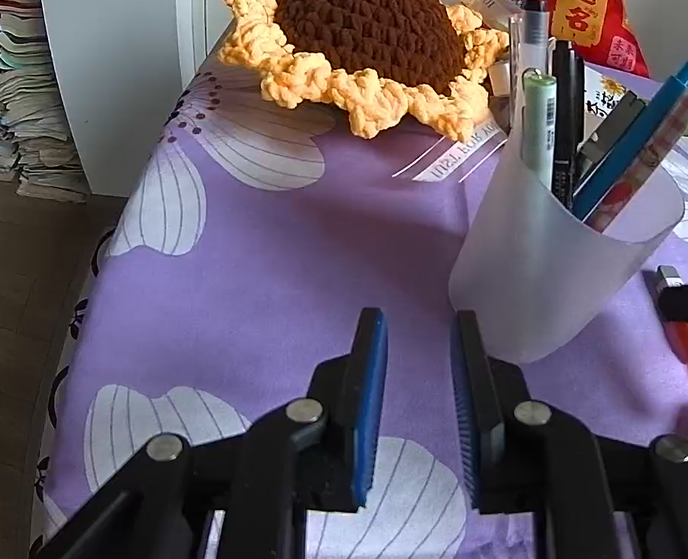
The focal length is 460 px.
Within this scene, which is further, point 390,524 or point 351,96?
point 351,96

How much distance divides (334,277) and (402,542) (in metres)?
0.125

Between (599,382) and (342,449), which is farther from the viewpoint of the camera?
(599,382)

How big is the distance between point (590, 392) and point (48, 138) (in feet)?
3.195

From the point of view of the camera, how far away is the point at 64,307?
75.5 cm

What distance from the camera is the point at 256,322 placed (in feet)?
0.671

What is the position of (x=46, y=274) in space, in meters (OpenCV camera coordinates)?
(-0.597, 0.017, 0.783)

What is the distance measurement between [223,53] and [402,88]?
0.113 meters

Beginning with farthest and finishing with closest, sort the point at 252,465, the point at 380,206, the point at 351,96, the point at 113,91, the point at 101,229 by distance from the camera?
the point at 101,229 → the point at 113,91 → the point at 380,206 → the point at 351,96 → the point at 252,465

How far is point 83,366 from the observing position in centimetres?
18.0

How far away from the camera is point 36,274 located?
0.780 meters

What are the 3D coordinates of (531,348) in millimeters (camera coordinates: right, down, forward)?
(82, 33, 192)

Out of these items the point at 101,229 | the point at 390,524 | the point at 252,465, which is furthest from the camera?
the point at 101,229

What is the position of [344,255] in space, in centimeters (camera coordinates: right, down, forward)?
(0.0, -1.2, 23.1)

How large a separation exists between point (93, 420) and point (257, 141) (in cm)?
18.6

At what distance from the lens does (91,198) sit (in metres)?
0.828

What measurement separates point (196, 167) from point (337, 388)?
20.1 cm

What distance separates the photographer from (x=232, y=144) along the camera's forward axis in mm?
269

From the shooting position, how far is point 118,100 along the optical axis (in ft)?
2.046

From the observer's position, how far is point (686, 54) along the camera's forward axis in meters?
0.550

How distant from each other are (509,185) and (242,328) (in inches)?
5.02

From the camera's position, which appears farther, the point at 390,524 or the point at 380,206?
the point at 380,206

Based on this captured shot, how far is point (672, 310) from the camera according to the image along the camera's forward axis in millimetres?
182
